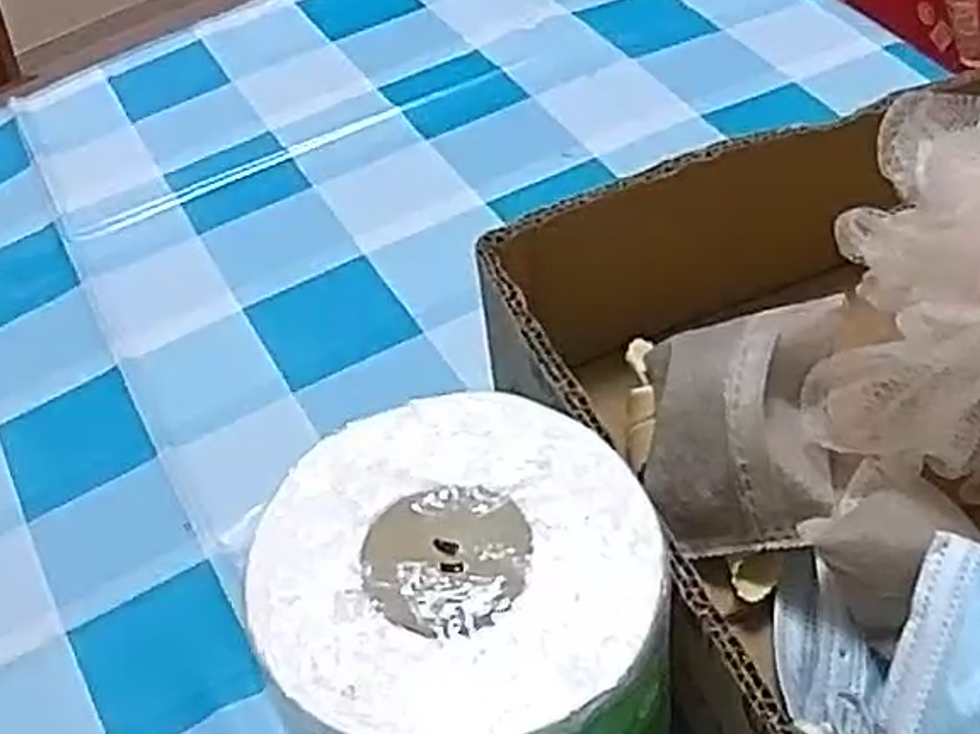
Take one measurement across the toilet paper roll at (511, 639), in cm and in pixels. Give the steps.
Actual size ≈ 9.1 cm
Edge pixels: (255, 653), (666, 631)
Size in the image = √((666 − 255)² + (653 − 631)²) = 412 px
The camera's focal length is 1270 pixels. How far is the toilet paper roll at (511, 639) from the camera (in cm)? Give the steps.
Distance = focal length × actual size / size in the image = 1270 × 9.1 / 412 = 28.1 cm
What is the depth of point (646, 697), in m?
0.29
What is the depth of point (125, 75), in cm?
61.7
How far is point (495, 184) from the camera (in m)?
0.53
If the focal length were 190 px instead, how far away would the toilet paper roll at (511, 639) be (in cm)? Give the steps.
Distance = focal length × actual size / size in the image = 190 × 9.1 / 412 = 4.2 cm
